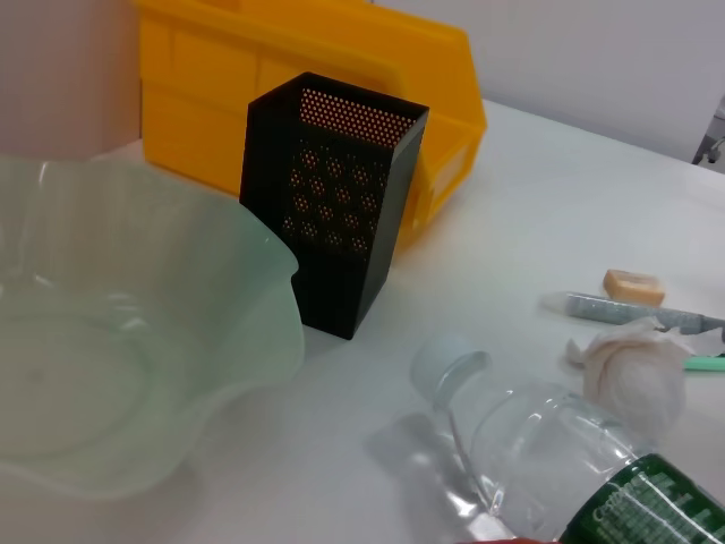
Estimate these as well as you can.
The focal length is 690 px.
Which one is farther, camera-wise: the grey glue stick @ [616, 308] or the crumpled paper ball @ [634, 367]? grey glue stick
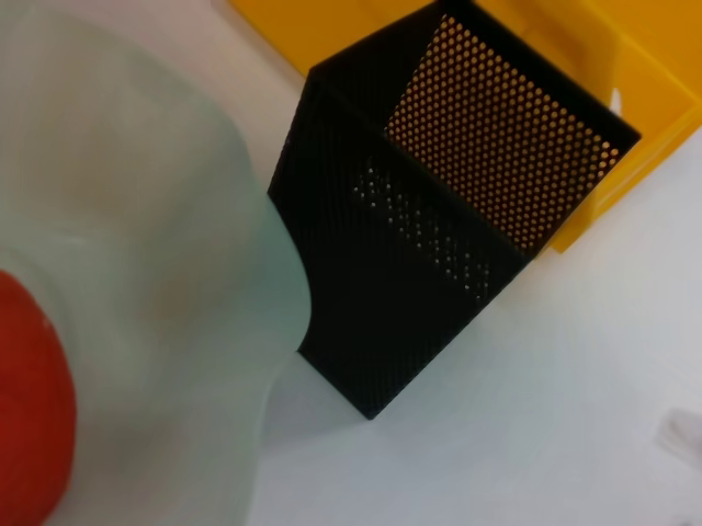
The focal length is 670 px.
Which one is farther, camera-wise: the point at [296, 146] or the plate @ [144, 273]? plate @ [144, 273]
